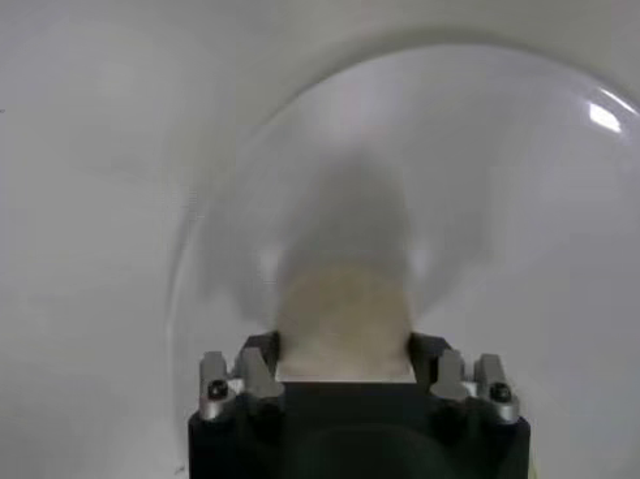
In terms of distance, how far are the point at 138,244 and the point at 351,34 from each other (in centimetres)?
16.7

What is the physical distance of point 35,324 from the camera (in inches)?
9.07

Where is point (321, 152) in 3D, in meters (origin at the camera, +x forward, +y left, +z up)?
(0.221, -0.001, 0.045)

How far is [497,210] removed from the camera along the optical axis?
0.239 meters

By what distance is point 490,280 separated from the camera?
0.241 m

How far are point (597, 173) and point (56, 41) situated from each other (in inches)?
12.10

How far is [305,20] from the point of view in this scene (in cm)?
23.9

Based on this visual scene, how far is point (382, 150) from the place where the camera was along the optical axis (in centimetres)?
22.7

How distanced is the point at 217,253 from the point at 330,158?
0.076m

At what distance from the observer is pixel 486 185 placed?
9.30 inches

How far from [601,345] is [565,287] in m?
0.042

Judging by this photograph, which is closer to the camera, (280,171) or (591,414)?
(280,171)

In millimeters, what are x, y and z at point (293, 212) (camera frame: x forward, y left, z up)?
(225, 14, 14)

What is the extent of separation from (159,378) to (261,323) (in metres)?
0.066

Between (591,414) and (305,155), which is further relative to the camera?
(591,414)

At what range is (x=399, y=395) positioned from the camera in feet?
0.518

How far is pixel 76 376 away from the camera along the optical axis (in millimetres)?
232

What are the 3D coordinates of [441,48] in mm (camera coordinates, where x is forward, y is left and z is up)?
(212, -61, 95)

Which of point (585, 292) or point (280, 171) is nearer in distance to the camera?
point (280, 171)

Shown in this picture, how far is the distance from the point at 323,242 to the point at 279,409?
10.3 centimetres

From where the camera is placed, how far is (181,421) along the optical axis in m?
0.220
